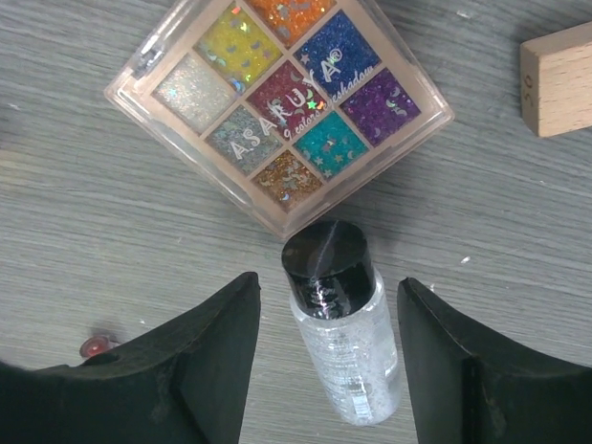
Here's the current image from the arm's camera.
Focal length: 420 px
<question>How far off is the black cap at (324, 254) from the hand's fingertips? Measure in metres.</question>
<answer>About 0.02 meters straight-line.</answer>
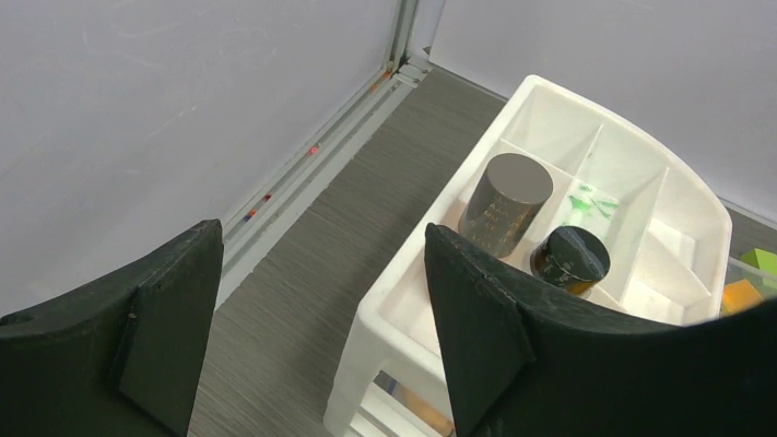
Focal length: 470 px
<question>How far off is the white drawer organizer at (631, 193) from the hand's fingertips? Measure in metres.</question>
<answer>About 0.29 meters straight-line.</answer>
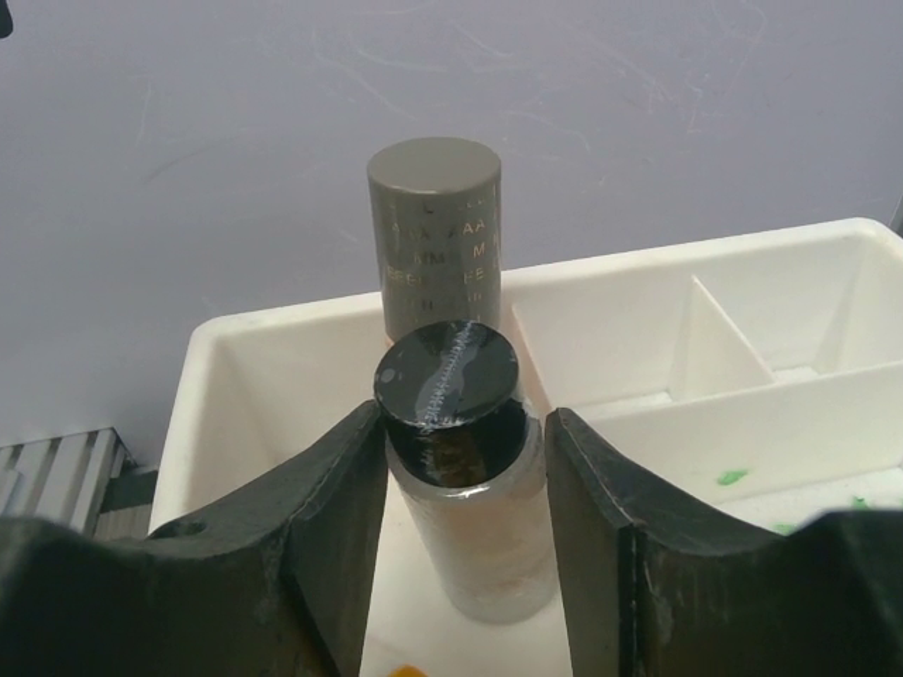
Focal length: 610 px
<question>How far off is the black cap at (445, 388) from the hand's fingertips? Measure in metres.</question>
<answer>About 0.03 meters straight-line.</answer>
